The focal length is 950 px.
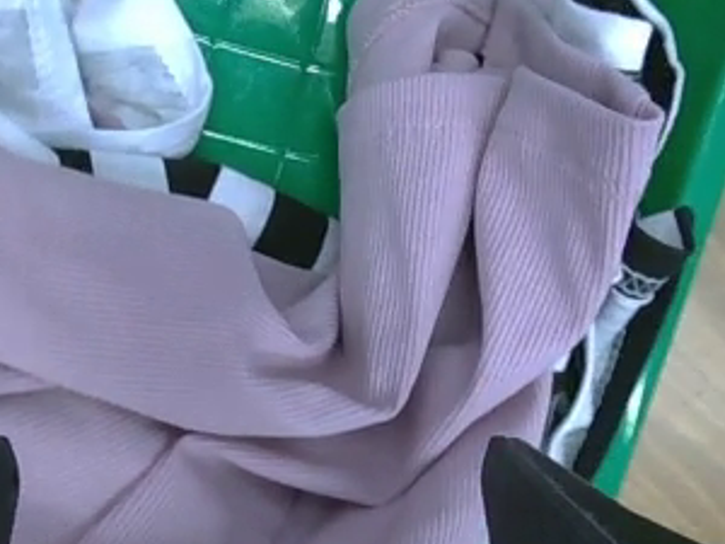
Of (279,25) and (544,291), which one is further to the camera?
(279,25)

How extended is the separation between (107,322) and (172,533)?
0.048 meters

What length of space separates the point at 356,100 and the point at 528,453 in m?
0.129

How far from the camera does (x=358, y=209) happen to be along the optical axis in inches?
9.16

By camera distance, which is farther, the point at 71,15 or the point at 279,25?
the point at 279,25

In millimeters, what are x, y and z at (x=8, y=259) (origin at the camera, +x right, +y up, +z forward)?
(-74, 3, 194)

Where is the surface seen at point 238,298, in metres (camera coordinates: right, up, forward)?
(-0.028, -0.006, 0.211)

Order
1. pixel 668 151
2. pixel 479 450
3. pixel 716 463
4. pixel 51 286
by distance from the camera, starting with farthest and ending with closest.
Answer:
1. pixel 716 463
2. pixel 668 151
3. pixel 479 450
4. pixel 51 286

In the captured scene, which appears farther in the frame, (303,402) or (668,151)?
(668,151)

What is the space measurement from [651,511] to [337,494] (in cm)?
15.7

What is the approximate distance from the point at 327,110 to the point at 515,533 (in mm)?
175

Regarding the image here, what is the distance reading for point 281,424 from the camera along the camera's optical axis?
0.210 m

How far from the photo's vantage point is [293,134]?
0.929 ft

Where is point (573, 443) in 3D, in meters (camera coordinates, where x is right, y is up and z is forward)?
(0.055, -0.045, 0.248)

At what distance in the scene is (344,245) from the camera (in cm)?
23.6

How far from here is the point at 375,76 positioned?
9.61 inches

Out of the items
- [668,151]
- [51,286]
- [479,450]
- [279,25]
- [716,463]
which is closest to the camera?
[51,286]

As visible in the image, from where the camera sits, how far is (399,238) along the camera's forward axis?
22.3cm

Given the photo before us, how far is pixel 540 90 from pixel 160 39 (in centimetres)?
11.3

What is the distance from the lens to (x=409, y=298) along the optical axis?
0.726 feet

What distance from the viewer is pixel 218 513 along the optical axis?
0.210 metres

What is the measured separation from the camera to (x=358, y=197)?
0.766 ft

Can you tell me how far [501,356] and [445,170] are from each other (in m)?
0.045
